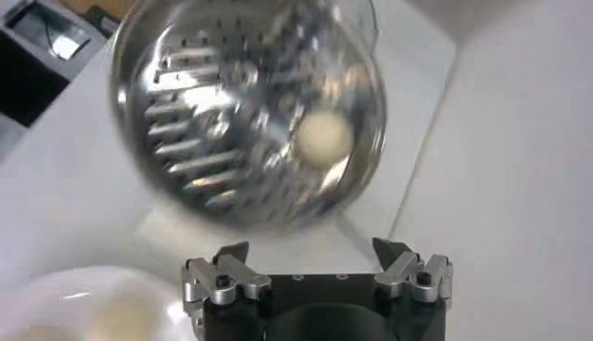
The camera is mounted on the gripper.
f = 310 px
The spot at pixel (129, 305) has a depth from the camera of 42.2 centimetres.
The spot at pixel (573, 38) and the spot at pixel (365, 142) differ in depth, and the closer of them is the spot at pixel (365, 142).
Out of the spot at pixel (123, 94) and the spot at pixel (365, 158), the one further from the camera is the spot at pixel (365, 158).
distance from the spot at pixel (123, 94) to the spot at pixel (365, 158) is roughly 26.5 centimetres
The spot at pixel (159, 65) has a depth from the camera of 35.1 centimetres.
